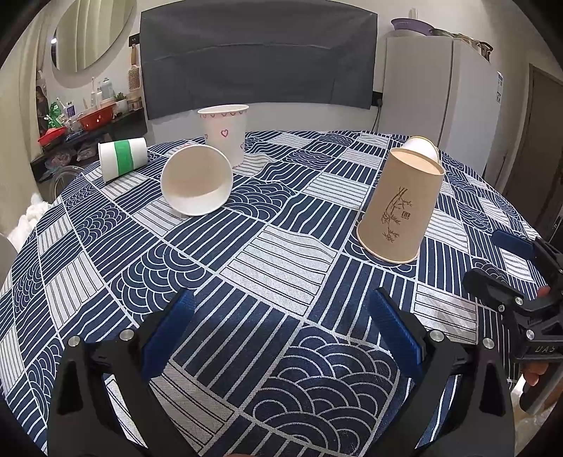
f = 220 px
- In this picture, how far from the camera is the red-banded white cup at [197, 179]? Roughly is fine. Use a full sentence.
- The z-distance from the camera to the red-banded white cup at [197, 179] is 0.21m.
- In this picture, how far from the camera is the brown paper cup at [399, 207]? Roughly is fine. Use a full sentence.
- The z-distance from the camera to the brown paper cup at [399, 207] is 0.15m.
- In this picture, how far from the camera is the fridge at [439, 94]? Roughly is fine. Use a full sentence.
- The z-distance from the camera to the fridge at [439, 94] is 0.57m.
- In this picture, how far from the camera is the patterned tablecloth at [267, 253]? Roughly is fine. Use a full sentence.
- The z-distance from the camera to the patterned tablecloth at [267, 253] is 0.18m.
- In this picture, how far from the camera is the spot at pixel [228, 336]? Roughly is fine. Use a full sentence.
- The z-distance from the camera to the spot at pixel [228, 336] is 0.12m.
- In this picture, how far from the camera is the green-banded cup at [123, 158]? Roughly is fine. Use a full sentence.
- The z-distance from the camera to the green-banded cup at [123, 158] is 0.28m.
